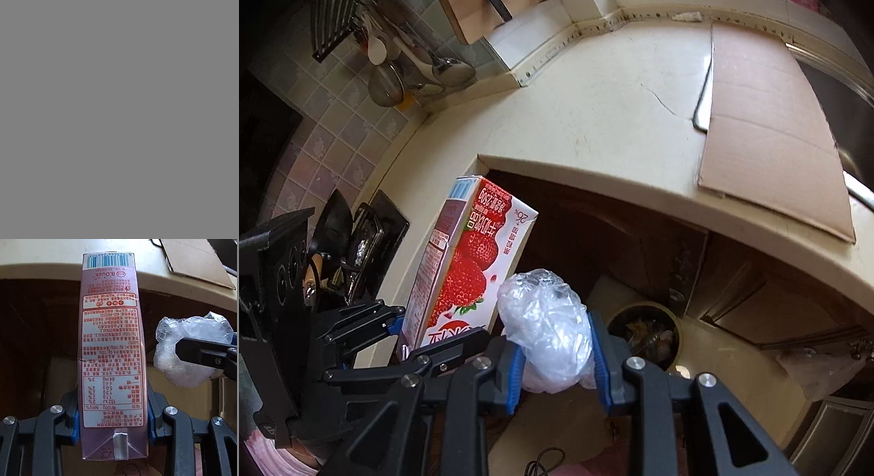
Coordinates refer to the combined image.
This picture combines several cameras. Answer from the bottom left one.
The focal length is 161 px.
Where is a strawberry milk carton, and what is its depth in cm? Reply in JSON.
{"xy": [110, 350], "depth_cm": 8.2}
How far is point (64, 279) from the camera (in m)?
0.24
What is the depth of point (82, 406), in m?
0.07
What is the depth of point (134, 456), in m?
0.07
